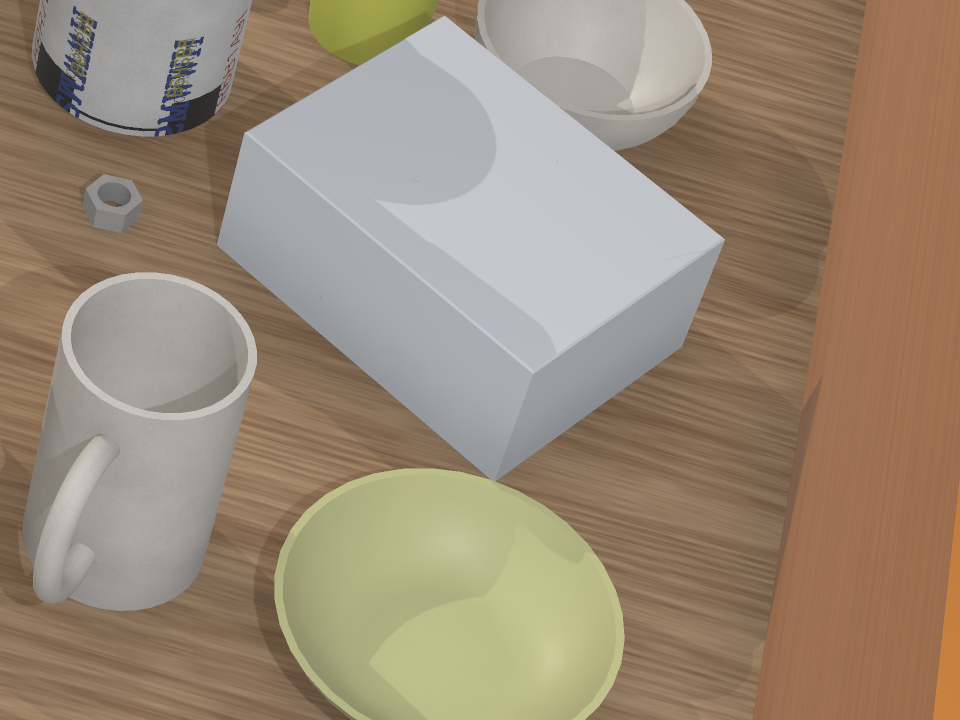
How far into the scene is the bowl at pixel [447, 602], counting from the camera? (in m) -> 1.21 metres
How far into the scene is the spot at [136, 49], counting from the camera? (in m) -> 1.29 metres
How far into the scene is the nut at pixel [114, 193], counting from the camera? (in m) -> 1.31 metres
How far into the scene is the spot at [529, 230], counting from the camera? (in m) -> 1.26 metres
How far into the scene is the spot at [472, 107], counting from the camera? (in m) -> 1.30 metres
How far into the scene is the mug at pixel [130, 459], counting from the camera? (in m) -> 1.12 metres
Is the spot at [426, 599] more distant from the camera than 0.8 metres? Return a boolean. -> True
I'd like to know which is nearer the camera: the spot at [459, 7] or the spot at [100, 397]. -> The spot at [100, 397]
